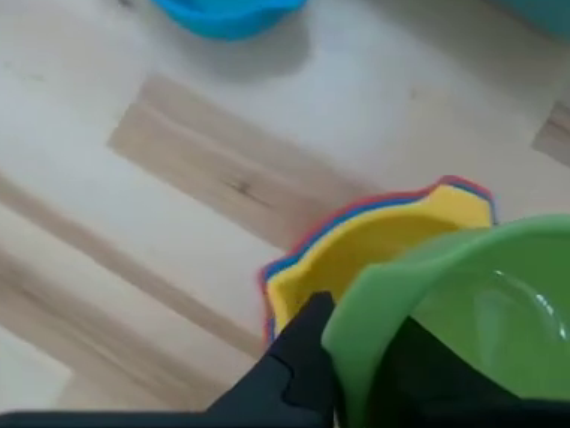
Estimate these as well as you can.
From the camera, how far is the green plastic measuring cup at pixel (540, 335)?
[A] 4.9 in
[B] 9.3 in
A
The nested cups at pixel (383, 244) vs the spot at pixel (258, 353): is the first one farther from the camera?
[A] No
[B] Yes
A
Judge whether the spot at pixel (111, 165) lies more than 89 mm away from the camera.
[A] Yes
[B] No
A
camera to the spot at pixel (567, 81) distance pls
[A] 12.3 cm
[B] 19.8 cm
B
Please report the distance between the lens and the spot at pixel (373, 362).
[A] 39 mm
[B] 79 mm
B
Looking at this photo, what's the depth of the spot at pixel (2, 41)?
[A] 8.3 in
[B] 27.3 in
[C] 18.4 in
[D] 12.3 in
A
